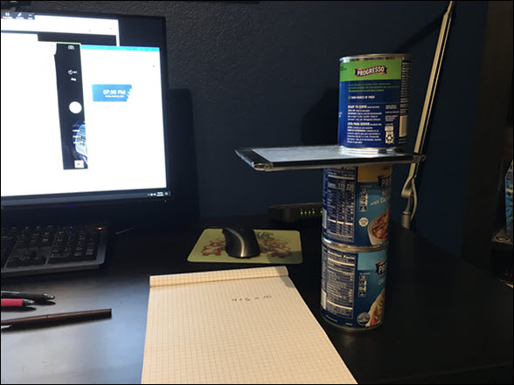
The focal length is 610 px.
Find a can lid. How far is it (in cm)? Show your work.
Location: (375, 57)
Edges: (339, 59), (410, 55)
Span in the image = √((410 − 339)² + (59 − 55)²) = 71 px
Actual span ≈ 8.3 cm
Distance from the camera = focal length × actual span / span in the image = 610 × 8.3 / 71 = 71.3 cm
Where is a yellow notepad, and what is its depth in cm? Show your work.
Location: (236, 331)
Edges: (147, 320), (332, 345)
Span in the image = √((332 − 147)² + (345 − 320)²) = 187 px
Actual span ≈ 22.8 cm
Distance from the camera = focal length × actual span / span in the image = 610 × 22.8 / 187 = 74.4 cm
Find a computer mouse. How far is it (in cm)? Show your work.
Location: (240, 242)
Edges: (222, 230), (260, 253)
Span in the image = √((260 − 222)² + (253 − 230)²) = 44 px
Actual span ≈ 7.3 cm
Distance from the camera = focal length × actual span / span in the image = 610 × 7.3 / 44 = 101.2 cm
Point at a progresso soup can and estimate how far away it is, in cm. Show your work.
Location: (374, 100)
Edges: (371, 147), (378, 54)
Span in the image = √((378 − 371)² + (147 − 54)²) = 93 px
Actual span ≈ 11.2 cm
Distance from the camera = focal length × actual span / span in the image = 610 × 11.2 / 93 = 73.5 cm
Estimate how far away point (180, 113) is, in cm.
120.8
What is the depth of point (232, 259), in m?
0.98
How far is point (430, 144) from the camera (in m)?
1.38
